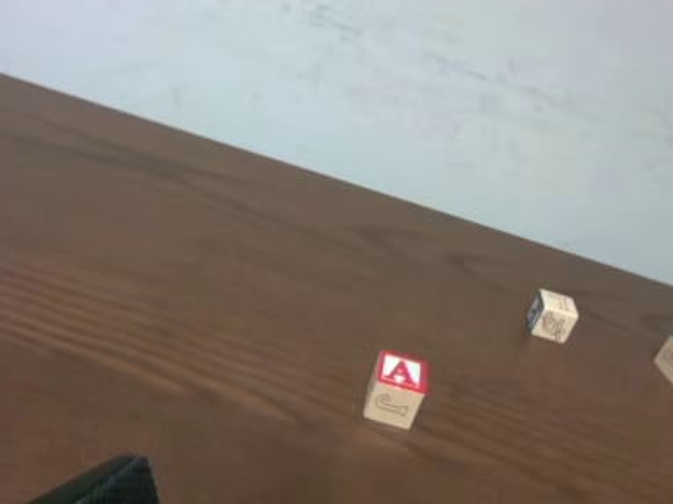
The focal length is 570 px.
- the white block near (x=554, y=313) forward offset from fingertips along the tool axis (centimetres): 33.1
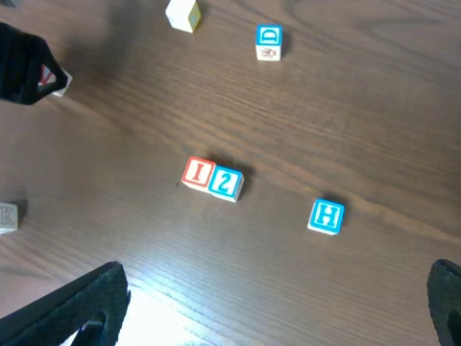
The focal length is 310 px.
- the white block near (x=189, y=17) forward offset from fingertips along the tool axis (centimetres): 36.6
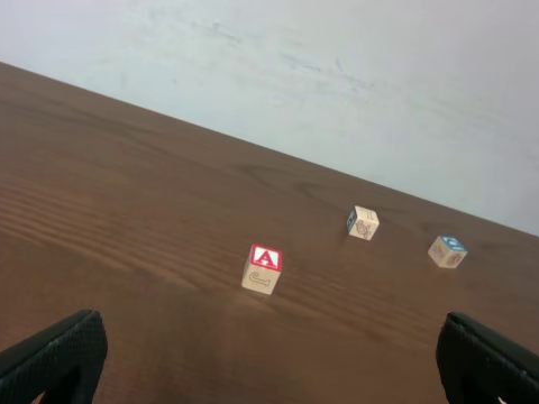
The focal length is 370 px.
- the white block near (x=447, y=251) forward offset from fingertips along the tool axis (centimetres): 31.8
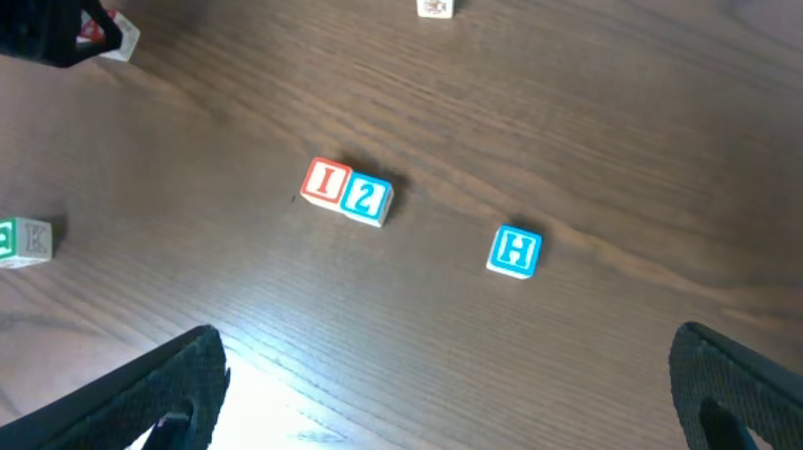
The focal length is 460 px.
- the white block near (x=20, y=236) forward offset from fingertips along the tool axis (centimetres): 21.2
